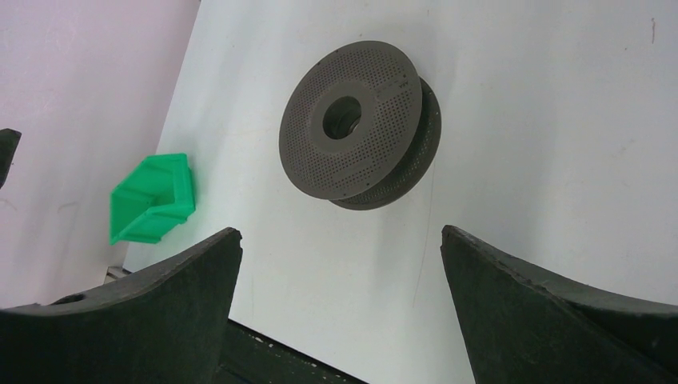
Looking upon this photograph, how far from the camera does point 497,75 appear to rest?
380 millimetres

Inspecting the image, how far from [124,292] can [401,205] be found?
353mm

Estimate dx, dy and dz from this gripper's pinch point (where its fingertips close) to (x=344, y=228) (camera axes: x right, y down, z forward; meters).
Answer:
(0.004, 0.028, 0.299)

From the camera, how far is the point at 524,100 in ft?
1.17

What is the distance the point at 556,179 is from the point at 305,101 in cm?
30.1

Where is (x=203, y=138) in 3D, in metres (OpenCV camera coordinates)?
(-0.278, -0.112, 0.690)

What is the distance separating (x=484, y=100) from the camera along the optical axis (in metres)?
0.38

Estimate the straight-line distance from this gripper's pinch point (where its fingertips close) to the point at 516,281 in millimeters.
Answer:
78

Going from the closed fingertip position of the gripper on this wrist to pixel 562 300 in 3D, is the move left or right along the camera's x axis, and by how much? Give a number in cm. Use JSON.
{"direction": "right", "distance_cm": 4.7}

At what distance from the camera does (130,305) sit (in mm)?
72

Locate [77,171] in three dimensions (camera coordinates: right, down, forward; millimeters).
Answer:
(-562, -46, 723)

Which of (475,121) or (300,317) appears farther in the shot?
(300,317)

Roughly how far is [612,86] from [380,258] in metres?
0.29

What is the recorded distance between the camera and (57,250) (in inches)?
27.87

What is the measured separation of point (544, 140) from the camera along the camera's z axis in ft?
1.11

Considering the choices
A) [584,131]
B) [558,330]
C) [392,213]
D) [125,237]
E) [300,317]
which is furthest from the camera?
[125,237]

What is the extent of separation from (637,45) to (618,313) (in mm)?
377

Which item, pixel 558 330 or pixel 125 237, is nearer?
pixel 558 330

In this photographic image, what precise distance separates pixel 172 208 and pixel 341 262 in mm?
342

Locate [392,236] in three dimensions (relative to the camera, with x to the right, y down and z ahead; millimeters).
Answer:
(60, 51, 407)

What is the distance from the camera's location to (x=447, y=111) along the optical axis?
40.5cm

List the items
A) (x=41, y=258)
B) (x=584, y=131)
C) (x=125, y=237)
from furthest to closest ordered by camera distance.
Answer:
(x=41, y=258) > (x=125, y=237) > (x=584, y=131)

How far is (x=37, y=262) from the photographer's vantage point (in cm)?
68.4

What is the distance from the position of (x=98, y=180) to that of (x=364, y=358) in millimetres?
709

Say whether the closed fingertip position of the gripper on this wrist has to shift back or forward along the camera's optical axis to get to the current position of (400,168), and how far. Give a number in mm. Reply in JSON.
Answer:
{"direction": "forward", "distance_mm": 224}

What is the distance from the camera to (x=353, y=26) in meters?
0.53
